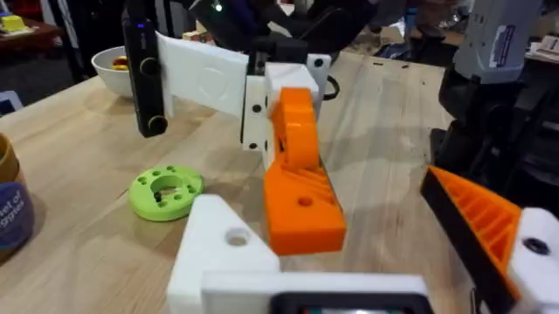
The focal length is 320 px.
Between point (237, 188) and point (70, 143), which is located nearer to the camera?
point (237, 188)

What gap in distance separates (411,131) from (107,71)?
0.543 meters

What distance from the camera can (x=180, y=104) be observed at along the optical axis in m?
0.614

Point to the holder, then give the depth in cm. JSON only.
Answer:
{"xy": [218, 249], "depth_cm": 12.5}

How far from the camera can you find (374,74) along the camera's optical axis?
2.626ft

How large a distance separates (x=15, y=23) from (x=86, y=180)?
132.9 centimetres

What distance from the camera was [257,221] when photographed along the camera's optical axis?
1.246 feet

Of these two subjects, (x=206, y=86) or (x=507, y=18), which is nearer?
(x=206, y=86)

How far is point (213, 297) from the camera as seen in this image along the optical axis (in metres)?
0.101

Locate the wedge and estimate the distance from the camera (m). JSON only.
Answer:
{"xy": [300, 201], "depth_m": 0.166}

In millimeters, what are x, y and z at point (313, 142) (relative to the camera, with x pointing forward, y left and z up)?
(185, -21, 10)

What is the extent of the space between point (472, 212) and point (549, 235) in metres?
0.032

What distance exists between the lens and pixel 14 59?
3143mm

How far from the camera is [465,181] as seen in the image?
18.5cm

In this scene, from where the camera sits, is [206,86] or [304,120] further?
[206,86]

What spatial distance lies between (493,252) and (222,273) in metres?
0.122

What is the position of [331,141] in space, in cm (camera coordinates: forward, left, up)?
(53.2, -9.1, 3.1)

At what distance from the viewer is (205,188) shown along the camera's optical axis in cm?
42.1

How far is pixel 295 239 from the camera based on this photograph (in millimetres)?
149
